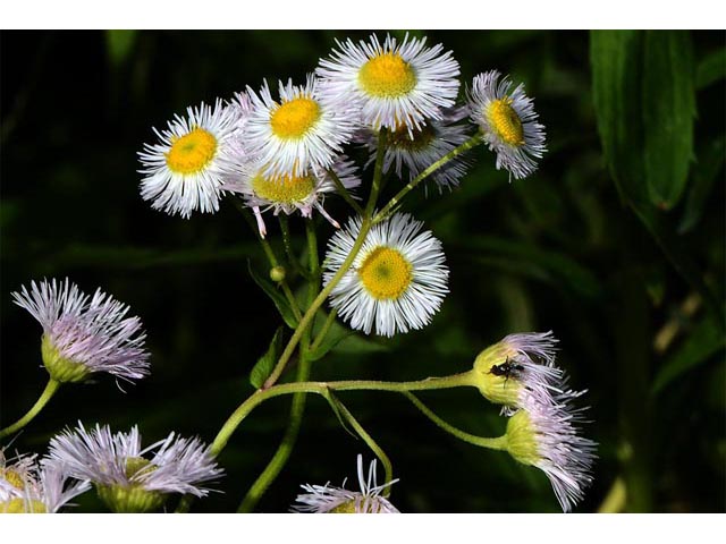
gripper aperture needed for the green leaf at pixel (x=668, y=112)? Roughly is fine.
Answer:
It's about 10 millimeters across.
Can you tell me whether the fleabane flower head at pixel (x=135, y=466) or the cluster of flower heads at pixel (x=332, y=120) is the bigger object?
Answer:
The cluster of flower heads, I'd say.
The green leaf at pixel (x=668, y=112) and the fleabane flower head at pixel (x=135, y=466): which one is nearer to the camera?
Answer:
The fleabane flower head is closer.
